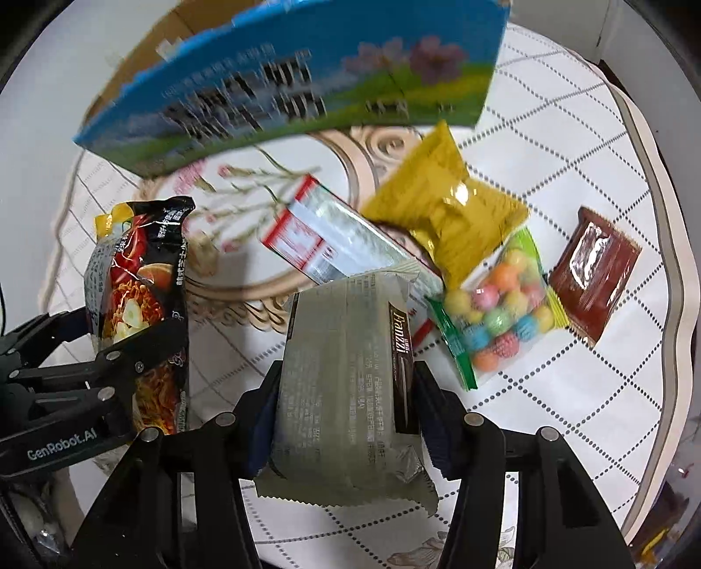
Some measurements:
Q: distance from camera to the spot at pixel <306, 143> (cm)? Answer in a sentence.
A: From the lens, the spot at pixel <306, 143> is about 19.9 cm away.
Q: What's the straight distance from the spot at pixel <306, 173> over to the spot at pixel <229, 207> (cm)? Answer in a sentence.
A: The Euclidean distance from the spot at pixel <306, 173> to the spot at pixel <229, 207> measures 7.9 cm.
Q: Depth-wise, which is further back, the spot at pixel <306, 173> or the spot at pixel <405, 286>? Answer in a sentence.
A: Seen from the camera, of the spot at pixel <306, 173> and the spot at pixel <405, 286> the further one is the spot at pixel <306, 173>.
Q: Can you tell how far the spot at pixel <497, 254> is from the camera (cm)? Answer in a sentence.
A: Measured from the camera, the spot at pixel <497, 254> is 17.2 cm away.
Q: Distance of the spot at pixel <241, 117> from the lens (cm)? Answer in a sentence.
A: Relative to the camera, the spot at pixel <241, 117> sits at a depth of 15.2 cm.
